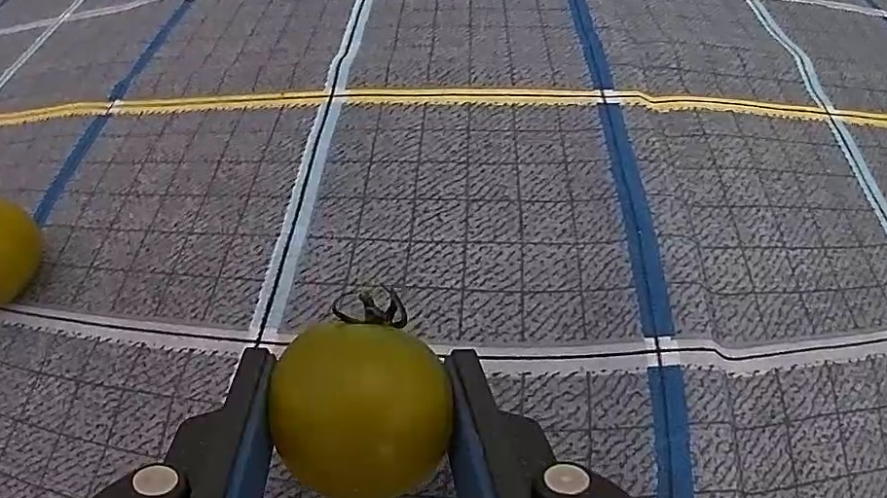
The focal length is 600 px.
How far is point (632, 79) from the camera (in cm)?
21.5
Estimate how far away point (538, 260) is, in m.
0.163
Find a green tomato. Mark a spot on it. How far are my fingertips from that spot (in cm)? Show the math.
Where the fingertips would meet: pixel (362, 379), depth ≈ 12.9 cm
Green tomato: pixel (362, 407), depth ≈ 9.2 cm
Forward = object depth - fingertip depth = 9.2 - 12.9 = -3.7 cm
Right of the fingertips ≈ 0.0 cm
Down from the fingertips ≈ -0.6 cm
Distance = √(forward² + right² + down²) = √((-3.7)² + 0.0² + (-0.6)²) = 3.7 cm
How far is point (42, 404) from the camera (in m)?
0.150
